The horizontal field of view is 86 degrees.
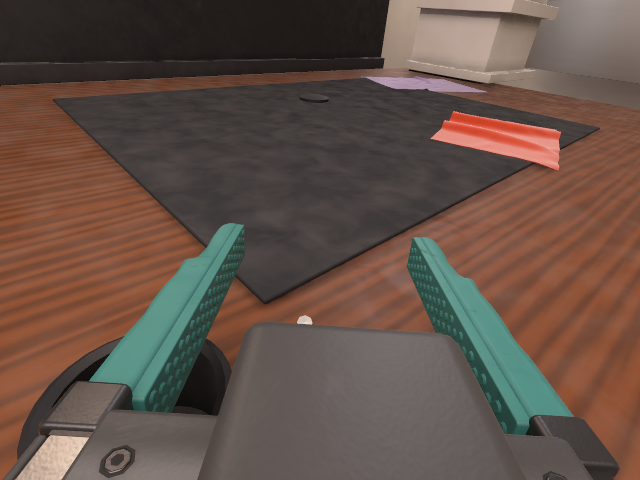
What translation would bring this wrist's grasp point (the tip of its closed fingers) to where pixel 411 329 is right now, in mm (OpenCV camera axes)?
(57, 56, 58)

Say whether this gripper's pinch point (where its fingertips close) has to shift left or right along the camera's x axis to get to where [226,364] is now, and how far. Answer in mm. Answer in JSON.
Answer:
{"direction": "left", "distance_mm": 40}

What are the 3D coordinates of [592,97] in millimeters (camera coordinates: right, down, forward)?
(1642, -859, 2070)

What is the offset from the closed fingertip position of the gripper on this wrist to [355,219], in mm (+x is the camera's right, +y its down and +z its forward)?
(31, -23, 167)

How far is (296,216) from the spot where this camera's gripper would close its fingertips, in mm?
167

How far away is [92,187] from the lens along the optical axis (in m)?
0.362

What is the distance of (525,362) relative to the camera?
3.60 inches

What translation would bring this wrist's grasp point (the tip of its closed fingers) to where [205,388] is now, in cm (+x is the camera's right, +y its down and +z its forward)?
(-5.5, 6.3, -1.5)

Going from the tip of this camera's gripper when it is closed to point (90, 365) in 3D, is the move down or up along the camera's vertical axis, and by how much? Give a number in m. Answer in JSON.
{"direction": "down", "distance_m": 0.045}

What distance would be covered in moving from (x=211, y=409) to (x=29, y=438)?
0.069 m

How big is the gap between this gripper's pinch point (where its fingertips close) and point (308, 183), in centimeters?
24.0

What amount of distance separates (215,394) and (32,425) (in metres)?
0.060

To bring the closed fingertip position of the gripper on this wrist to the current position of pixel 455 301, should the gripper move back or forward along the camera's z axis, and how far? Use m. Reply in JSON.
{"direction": "back", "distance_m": 0.052}

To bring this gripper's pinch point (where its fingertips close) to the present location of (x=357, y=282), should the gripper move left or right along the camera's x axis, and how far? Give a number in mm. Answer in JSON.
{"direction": "right", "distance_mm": 25}

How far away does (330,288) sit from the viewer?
0.837 ft

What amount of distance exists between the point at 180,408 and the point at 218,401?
0.062 m

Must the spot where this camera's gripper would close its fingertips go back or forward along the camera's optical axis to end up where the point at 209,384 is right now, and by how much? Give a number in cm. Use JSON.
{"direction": "back", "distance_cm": 2.1}

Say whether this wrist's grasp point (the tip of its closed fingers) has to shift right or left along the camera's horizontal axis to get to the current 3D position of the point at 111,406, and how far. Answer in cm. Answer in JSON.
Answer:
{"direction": "left", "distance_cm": 4.5}

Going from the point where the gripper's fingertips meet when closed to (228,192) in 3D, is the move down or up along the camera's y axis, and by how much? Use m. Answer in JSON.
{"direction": "up", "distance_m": 0.053}

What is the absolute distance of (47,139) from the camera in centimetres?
47.0
